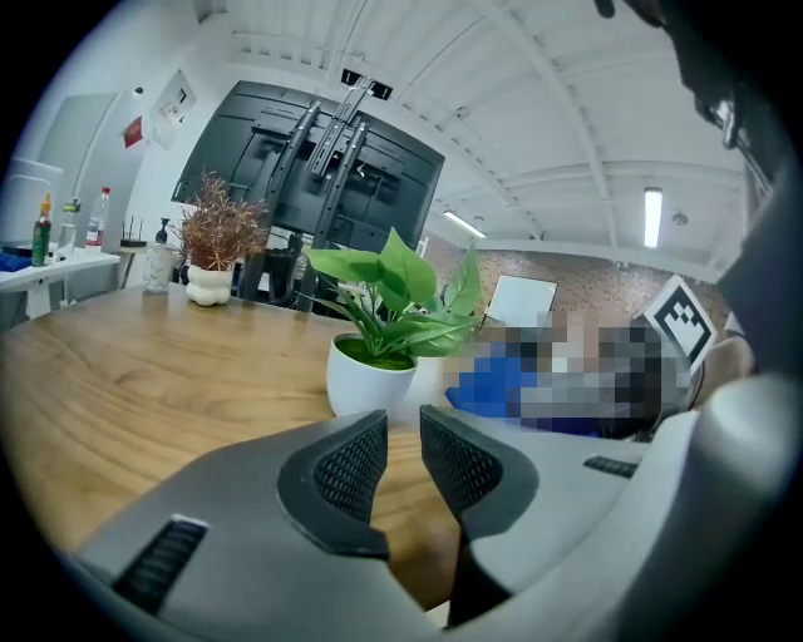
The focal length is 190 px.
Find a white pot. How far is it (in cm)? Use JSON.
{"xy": [358, 386], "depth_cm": 16.4}
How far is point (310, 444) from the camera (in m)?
0.07
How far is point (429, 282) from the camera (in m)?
0.15
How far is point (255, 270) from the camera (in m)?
0.56
